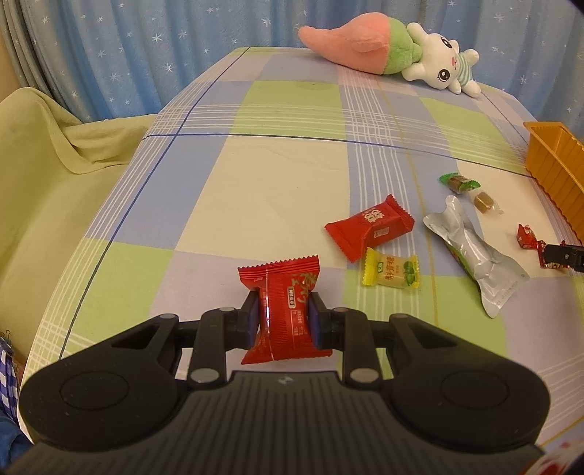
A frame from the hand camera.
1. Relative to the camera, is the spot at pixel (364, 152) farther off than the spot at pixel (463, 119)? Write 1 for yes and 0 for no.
0
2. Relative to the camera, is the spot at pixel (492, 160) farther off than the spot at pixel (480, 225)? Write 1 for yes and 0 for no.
1
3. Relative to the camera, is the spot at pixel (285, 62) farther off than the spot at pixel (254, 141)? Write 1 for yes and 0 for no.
1
